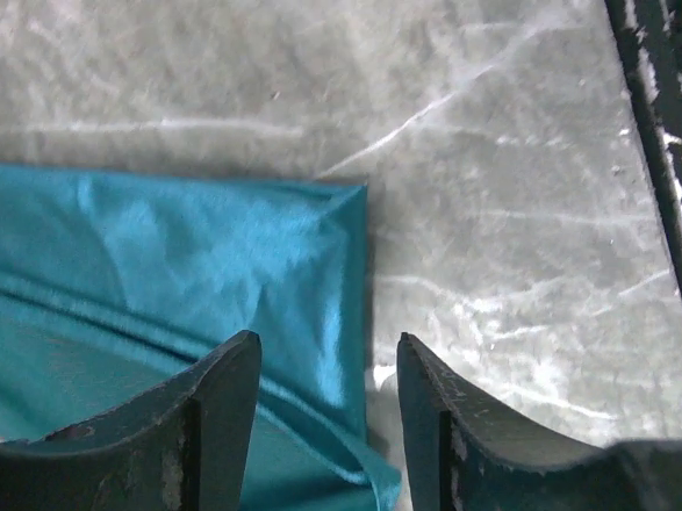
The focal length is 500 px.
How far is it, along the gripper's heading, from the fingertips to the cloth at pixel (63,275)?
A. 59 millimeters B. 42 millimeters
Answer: A. 59 millimeters
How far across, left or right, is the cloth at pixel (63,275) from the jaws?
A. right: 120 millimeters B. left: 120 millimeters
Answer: B. left: 120 millimeters
